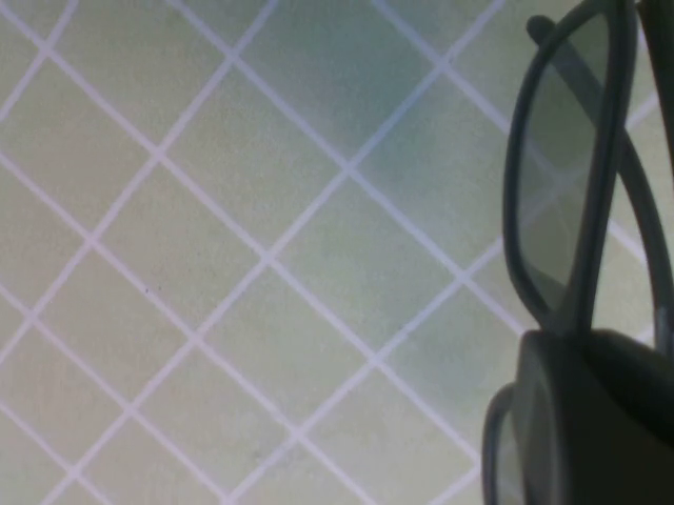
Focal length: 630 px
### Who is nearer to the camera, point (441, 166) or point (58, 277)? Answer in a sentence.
Of the two, point (441, 166) and point (58, 277), the one nearest the camera is point (441, 166).

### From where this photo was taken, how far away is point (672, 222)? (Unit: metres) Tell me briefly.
The z-distance from the camera to point (672, 222) is 0.178 m.

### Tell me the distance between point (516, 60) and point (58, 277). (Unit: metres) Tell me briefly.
Straight-line distance, point (516, 60) to point (58, 277): 0.166 m.

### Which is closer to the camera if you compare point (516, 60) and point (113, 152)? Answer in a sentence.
When point (516, 60) and point (113, 152) are compared by distance to the camera, the closer is point (516, 60).

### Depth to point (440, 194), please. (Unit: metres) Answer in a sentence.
As far as I can tell, point (440, 194) is 0.190 m from the camera.

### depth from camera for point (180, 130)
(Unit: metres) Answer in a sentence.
Relative to the camera, point (180, 130) sits at a depth of 0.202 m.

